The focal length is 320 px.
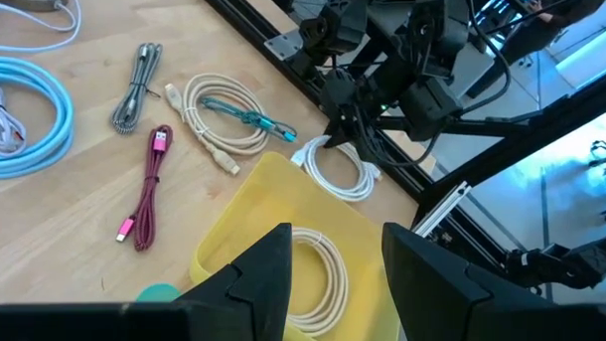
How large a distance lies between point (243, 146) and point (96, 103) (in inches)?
7.72

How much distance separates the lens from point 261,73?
613mm

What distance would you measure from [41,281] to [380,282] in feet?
1.369

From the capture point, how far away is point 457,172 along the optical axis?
582 millimetres

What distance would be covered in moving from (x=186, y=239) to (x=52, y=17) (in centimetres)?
35.9

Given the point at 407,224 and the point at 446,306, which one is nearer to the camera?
the point at 446,306

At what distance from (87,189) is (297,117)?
1.165 ft

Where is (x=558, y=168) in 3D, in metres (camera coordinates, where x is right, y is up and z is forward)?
(3.218, 0.024, 3.962)

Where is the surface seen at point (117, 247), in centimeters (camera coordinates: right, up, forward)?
(-19.7, -8.1, 34.0)

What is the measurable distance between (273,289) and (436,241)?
668 millimetres

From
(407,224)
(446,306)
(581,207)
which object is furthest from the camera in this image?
(581,207)

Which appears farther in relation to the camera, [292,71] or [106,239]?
[292,71]

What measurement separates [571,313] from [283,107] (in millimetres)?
575

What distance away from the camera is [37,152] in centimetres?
32.5

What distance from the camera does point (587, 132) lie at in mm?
4778

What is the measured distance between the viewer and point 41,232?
1.026 feet

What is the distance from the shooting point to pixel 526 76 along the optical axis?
12.296 feet

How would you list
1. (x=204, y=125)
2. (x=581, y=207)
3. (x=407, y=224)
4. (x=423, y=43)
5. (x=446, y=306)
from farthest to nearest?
(x=581, y=207)
(x=407, y=224)
(x=204, y=125)
(x=423, y=43)
(x=446, y=306)

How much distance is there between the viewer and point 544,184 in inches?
138.16

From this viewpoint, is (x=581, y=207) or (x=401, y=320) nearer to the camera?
(x=401, y=320)

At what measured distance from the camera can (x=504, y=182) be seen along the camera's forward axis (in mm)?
3078

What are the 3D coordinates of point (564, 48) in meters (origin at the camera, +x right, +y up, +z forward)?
(3.181, 1.484, 3.854)

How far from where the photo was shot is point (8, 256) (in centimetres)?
29.1
